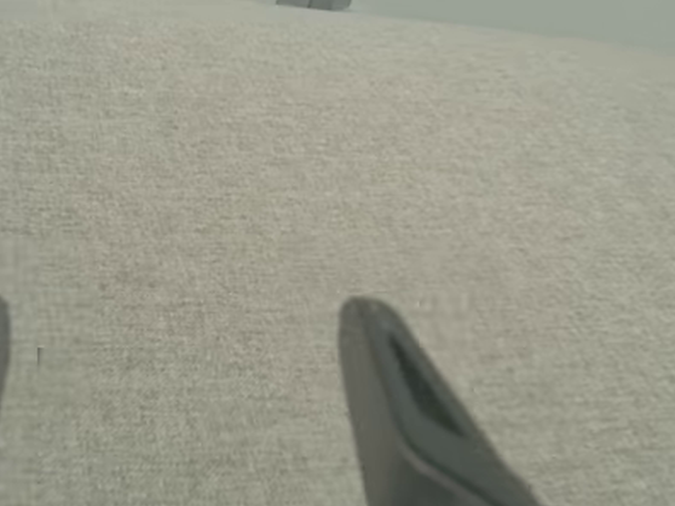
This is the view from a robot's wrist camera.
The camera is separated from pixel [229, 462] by 0.17 m.
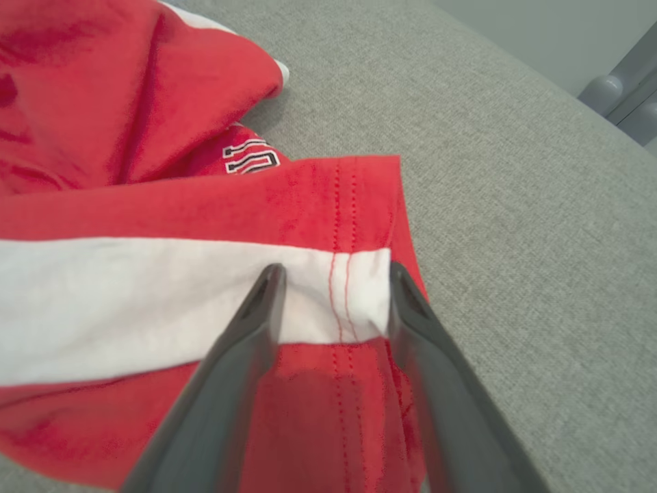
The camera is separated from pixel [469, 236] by 0.14 m.
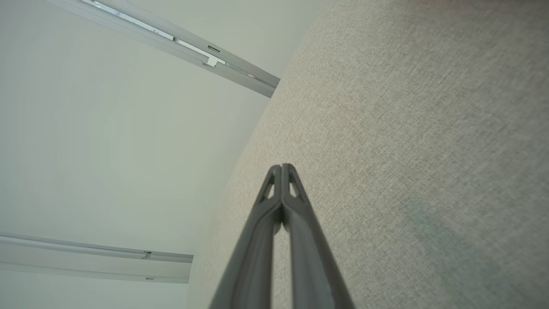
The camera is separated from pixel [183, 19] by 0.56 m.
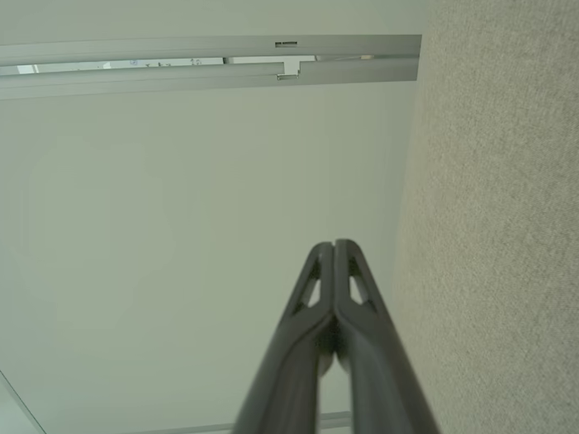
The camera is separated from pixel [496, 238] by 0.22 m.
